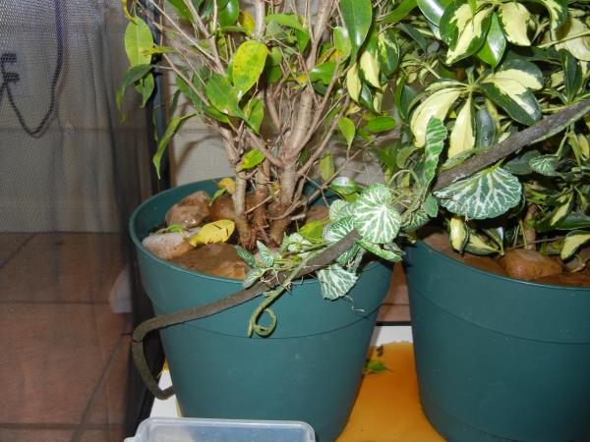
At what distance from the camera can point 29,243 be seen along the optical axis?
49 centimetres

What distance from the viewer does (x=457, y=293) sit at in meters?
0.68

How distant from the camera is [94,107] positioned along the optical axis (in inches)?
27.0

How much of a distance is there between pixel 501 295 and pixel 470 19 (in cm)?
34

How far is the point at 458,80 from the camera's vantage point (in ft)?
2.30

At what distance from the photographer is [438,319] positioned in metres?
0.73

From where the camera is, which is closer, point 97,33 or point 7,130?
point 7,130

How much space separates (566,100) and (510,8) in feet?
0.45

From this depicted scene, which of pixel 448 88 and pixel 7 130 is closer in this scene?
pixel 7 130

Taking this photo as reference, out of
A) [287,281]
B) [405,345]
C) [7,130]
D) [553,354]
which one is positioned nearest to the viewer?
[7,130]

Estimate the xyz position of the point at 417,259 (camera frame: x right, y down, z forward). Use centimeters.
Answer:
(18, 6, 74)

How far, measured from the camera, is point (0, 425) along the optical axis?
1.51ft

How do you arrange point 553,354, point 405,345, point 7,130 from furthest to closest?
point 405,345
point 553,354
point 7,130

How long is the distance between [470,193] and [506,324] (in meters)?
0.25

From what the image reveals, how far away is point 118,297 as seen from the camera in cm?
81

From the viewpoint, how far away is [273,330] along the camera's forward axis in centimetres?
63

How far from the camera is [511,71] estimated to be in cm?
56

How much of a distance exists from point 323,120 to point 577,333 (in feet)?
1.43

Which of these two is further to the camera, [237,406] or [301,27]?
[237,406]

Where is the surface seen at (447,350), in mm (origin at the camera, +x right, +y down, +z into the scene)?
(229, 194, 739)

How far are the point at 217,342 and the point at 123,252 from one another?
0.91 ft

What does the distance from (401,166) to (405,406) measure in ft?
1.52

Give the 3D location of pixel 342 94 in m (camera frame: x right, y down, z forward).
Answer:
(0.07, -0.18, 0.71)
